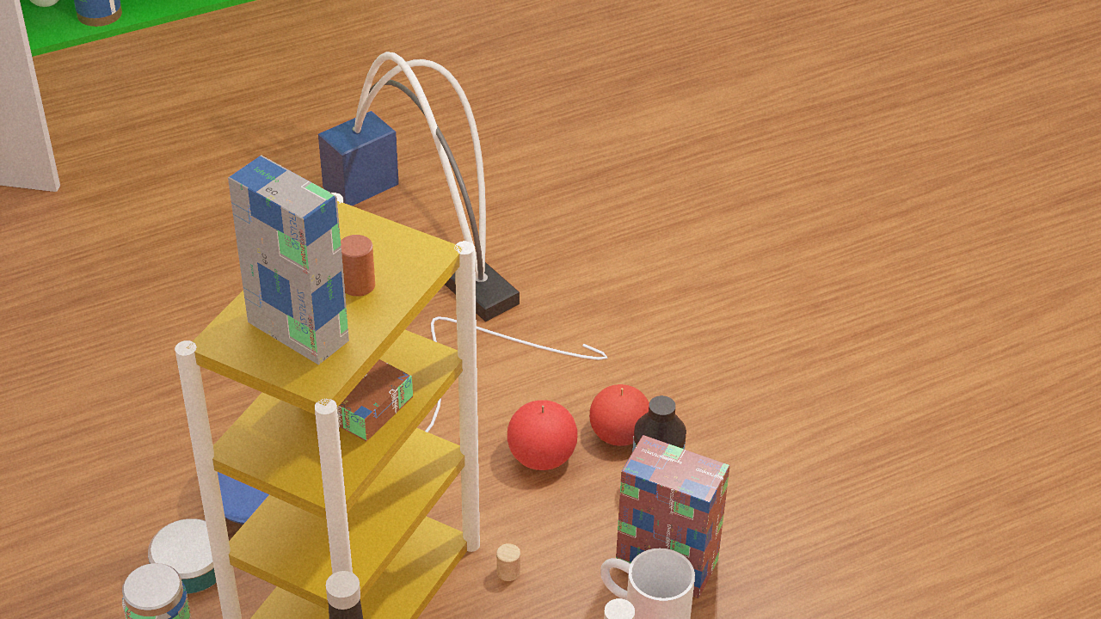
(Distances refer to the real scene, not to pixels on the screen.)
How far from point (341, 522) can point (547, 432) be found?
44.7cm

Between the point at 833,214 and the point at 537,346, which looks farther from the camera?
the point at 833,214

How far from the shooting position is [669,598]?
1.871 m

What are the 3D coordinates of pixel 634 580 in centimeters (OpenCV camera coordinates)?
(9.0, 29.2, 193.0)

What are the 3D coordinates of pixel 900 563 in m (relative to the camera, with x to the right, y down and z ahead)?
(0.393, 0.286, 2.014)

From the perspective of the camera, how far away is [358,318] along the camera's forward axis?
1.645m

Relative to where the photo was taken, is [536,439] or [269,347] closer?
[269,347]

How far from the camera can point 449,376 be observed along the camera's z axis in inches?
70.67

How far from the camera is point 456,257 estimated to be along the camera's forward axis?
5.609 ft

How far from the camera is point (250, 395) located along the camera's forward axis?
219.1 cm

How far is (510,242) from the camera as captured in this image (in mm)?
2407

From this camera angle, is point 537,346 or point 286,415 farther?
point 537,346

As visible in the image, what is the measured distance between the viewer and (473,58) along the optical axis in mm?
2715

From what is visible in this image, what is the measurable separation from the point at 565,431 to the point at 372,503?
0.974 feet

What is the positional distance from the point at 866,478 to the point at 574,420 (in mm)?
351

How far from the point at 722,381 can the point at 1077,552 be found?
18.38 inches

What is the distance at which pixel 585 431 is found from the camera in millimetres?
2155

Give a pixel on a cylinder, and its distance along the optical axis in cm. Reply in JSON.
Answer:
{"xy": [508, 562], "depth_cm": 196.4}
